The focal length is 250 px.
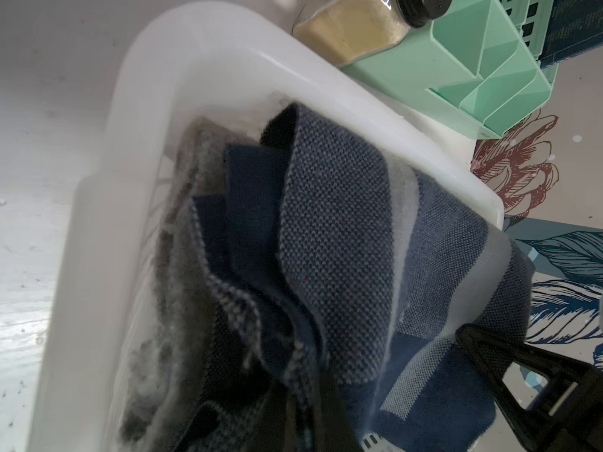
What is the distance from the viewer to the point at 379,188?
10.2cm

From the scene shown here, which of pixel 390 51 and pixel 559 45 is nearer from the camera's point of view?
pixel 390 51

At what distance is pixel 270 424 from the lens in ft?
0.209

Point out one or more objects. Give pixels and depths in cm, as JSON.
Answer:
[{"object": "scarf", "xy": [338, 234], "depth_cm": 9.0}]

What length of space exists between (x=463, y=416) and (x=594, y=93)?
50.3 centimetres

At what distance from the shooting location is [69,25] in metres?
0.130

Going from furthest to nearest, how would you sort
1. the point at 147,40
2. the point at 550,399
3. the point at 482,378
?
the point at 482,378
the point at 550,399
the point at 147,40

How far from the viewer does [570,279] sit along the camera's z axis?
400 millimetres

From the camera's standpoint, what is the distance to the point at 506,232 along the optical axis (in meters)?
0.470

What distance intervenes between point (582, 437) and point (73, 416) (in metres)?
0.258

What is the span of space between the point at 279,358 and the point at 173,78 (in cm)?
8.4

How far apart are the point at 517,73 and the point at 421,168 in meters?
0.275

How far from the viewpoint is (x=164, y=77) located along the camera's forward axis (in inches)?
2.97

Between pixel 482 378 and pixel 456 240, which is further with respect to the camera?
pixel 482 378

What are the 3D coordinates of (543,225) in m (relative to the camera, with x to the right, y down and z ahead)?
(0.416, -0.002, 0.429)

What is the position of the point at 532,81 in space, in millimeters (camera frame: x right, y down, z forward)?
(288, -169, 308)

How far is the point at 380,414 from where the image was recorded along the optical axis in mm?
200

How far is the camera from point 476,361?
20.2 centimetres
